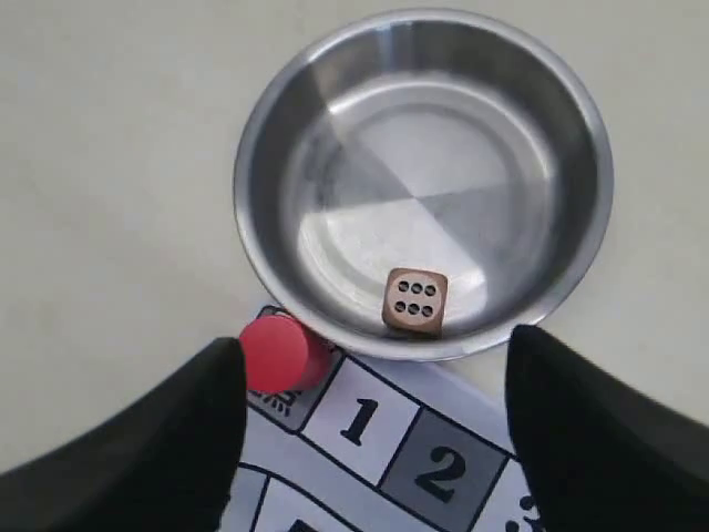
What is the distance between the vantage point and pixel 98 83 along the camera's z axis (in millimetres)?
344

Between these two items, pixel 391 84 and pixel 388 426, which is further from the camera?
pixel 391 84

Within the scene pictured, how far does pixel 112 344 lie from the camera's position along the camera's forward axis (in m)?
0.302

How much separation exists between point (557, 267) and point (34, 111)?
0.321 meters

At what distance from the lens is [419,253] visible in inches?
11.52

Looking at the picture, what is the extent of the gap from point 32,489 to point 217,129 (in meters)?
0.284

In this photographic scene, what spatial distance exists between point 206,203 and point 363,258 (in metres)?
0.098

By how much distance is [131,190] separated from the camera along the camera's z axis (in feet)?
1.060

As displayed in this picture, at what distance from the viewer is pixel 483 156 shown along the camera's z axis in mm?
300

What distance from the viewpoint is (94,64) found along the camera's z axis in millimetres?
347

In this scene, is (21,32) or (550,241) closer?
(550,241)

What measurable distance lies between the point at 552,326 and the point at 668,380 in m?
0.057

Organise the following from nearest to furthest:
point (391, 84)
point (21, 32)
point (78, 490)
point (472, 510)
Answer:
point (78, 490), point (472, 510), point (391, 84), point (21, 32)

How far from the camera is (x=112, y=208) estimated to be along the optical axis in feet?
1.055

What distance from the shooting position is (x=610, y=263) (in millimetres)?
281

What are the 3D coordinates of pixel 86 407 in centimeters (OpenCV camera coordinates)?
(-14.3, 8.8, 29.6)

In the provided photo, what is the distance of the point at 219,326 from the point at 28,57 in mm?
221

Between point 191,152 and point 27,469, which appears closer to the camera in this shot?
point 27,469

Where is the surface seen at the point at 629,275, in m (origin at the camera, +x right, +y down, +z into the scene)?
(0.140, 0.016, 0.278)

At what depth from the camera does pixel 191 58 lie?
1.117ft

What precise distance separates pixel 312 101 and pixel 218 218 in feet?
0.279

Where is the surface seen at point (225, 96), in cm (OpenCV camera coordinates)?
(-7.7, -8.9, 33.1)

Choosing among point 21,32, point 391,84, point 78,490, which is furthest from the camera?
point 21,32
